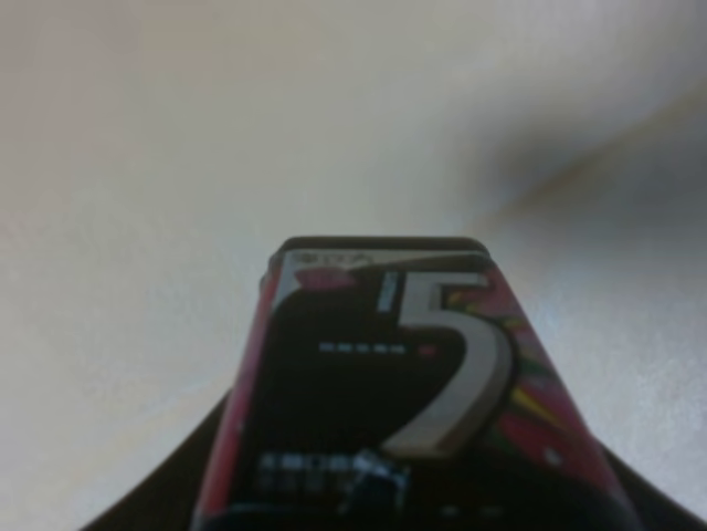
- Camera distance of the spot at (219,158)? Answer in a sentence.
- The distance between the lens and the spot at (219,158) is 25.1 cm.
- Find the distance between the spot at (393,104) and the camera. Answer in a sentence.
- Relative to the camera, the spot at (393,104) sits at a depth of 24.5 cm.
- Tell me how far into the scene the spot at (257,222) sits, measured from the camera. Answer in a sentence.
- The image puts the spot at (257,222) at a depth of 25.3 cm.
